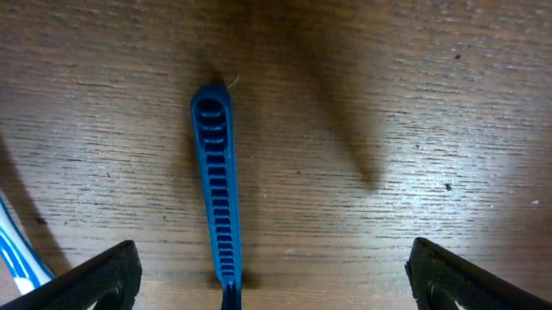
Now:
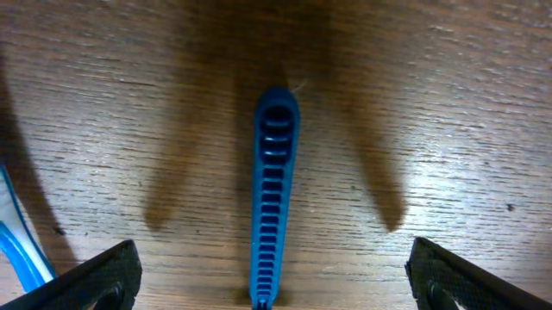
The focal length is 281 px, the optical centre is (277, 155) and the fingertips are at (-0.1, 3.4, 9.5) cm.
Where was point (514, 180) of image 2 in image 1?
[446, 161]
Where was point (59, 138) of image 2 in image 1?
[32, 135]
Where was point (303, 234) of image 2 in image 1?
[260, 218]
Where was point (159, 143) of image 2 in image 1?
[120, 137]
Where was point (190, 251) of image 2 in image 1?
[160, 236]
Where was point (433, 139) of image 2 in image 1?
[364, 125]
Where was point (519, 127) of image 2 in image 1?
[439, 111]
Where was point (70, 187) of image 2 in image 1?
[46, 180]
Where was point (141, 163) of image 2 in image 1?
[106, 155]
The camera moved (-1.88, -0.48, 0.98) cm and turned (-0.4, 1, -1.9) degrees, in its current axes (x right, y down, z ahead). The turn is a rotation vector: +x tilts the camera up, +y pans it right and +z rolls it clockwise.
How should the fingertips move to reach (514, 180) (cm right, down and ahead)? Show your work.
Same point in image 1: (446, 161)
Lens distortion: small
With the camera's turn undone = (446, 161) rotated by (0.4, -1, 1.9) degrees = (439, 164)
Disparity in x = 439 - 514 = -75 px
Pixels from centre = 439 - 277 = 162 px
Depth = (focal length * move right - pixels from centre * move ahead) / disparity = (281 * (-1.88) - 162 * 0.98) / (-75) = (-528.28 - 158.76) / (-75) = -687.04 / (-75) = 9.2 cm
Right of the camera = (x - centre x) * depth / focal length = (514 - 277) * 9.2 / 281 = 7.8 cm
Down from the camera = (y - centre y) * depth / focal length = (180 - 155) * 9.2 / 281 = 0.8 cm
Offset = (right, down, depth) - fingertips = (7.8, 0.8, 9.2) - (-0.1, 3.4, 9.5) = (7.9, -2.6, -0.3) cm
Is that point where the fingertips would close? no
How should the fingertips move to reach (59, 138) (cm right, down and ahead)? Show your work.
Same point in image 1: (32, 135)
Lens distortion: small
With the camera's turn undone = (32, 135) rotated by (0.4, -1, 1.9) degrees = (24, 124)
Disparity in x = 24 - 59 = -35 px
Pixels from centre = 24 - 277 = -253 px
Depth = (focal length * move right - pixels from centre * move ahead) / disparity = (281 * (-1.88) - (-253) * 0.98) / (-35) = (-528.28 - (-247.94)) / (-35) = -280.34 / (-35) = 8.0 cm
Right of the camera = (x - centre x) * depth / focal length = (59 - 277) * 8.0 / 281 = -6.2 cm
Down from the camera = (y - centre y) * depth / focal length = (138 - 155) * 8.0 / 281 = -0.5 cm
Offset = (right, down, depth) - fingertips = (-6.2, -0.5, 8.0) - (-0.1, 3.4, 9.5) = (-6.1, -3.9, -1.5) cm
Is that point where the fingertips would close? no
